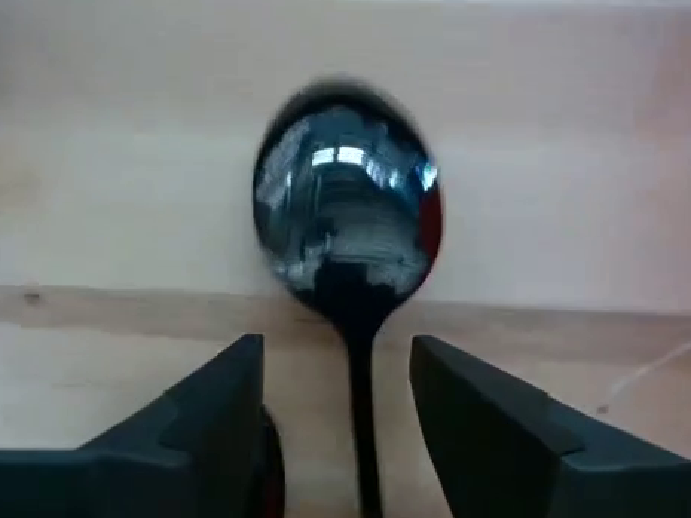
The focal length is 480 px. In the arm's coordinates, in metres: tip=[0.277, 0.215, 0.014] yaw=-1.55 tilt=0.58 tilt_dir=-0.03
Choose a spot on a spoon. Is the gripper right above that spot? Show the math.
Spoon: at (346, 198)
Spot straight below the gripper: (317, 359)
Error right in the image ≈ 0.003 m
Error up in the image ≈ 0.031 m
Image right, in the arm's axes = (cos(yaw), sin(yaw)) = (cos(-1.55), sin(-1.55)) = (0.021, -1.000)
Image up, in the arm's axes = (-sin(yaw), cos(yaw)) = (1.000, 0.021)
Move = error right * image right + error up * image up = 0.003 * (0.021, -1.000) + 0.031 * (1.000, 0.021) = (0.031, -0.002) m
Target = tip + move = (0.277, 0.215) + (0.031, -0.002) = (0.308, 0.213) m
Length of the move = sqrt(0.031^2 + (-0.002)^2) = 0.031 m
Lined up (within 0.02 m)? 0.031 >= 0.02, so no
